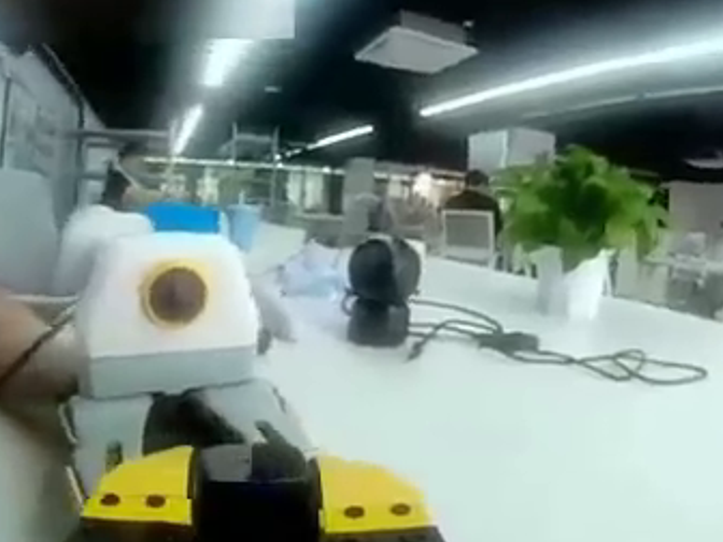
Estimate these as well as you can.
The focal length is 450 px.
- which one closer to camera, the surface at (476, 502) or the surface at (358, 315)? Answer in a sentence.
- That would be the surface at (476, 502).
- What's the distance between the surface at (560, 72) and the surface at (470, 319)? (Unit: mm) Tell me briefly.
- Straight line: 4175 millimetres.
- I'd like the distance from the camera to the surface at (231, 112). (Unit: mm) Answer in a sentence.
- The surface at (231, 112) sits about 5642 millimetres away.
